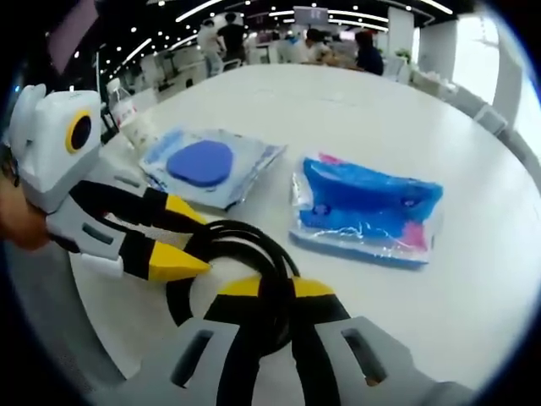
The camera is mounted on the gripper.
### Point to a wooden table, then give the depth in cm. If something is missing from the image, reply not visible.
not visible

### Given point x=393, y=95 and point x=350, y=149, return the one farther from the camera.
Point x=393, y=95.

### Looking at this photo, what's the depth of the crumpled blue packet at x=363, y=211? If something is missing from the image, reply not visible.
14.0 centimetres.

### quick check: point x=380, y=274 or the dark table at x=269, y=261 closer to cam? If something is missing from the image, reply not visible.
not visible

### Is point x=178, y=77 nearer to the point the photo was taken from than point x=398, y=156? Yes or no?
No.

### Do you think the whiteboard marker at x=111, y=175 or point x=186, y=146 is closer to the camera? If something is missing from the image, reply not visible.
not visible

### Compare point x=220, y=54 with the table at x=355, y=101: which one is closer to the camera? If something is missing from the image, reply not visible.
The table at x=355, y=101.

